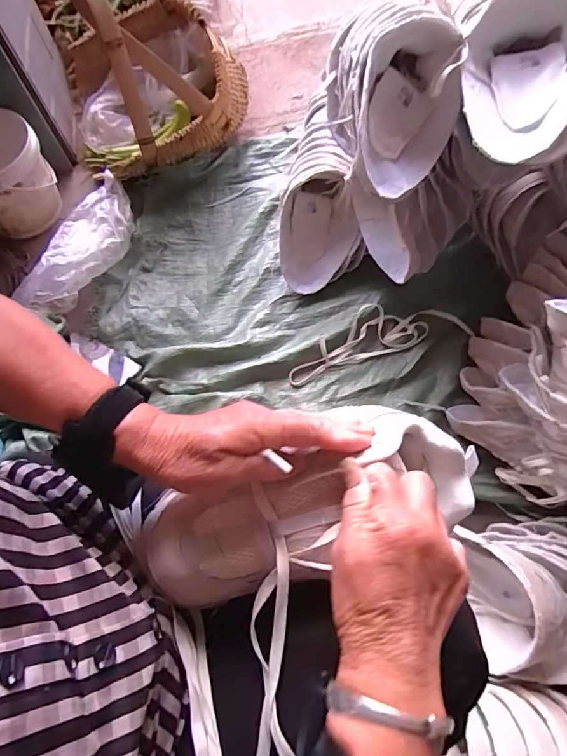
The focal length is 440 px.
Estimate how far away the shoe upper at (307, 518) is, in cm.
32.4
